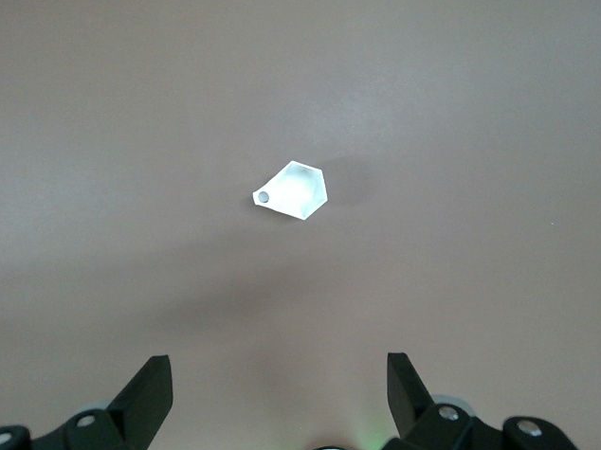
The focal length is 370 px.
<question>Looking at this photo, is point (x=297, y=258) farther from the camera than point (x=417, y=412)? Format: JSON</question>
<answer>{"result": true}</answer>
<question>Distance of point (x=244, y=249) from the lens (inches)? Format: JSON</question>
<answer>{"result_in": 26.1}</answer>
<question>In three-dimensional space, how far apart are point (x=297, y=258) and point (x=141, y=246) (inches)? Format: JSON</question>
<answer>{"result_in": 11.1}</answer>
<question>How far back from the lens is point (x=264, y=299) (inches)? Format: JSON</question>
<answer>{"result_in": 26.7}</answer>
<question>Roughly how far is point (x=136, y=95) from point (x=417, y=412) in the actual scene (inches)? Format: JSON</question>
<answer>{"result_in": 26.0}</answer>
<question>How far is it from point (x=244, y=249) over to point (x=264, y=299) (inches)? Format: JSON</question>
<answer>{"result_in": 4.0}</answer>
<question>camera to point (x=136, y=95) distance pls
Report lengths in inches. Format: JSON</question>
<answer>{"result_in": 24.5}</answer>
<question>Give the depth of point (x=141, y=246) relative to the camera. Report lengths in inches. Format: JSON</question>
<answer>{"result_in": 26.2}</answer>
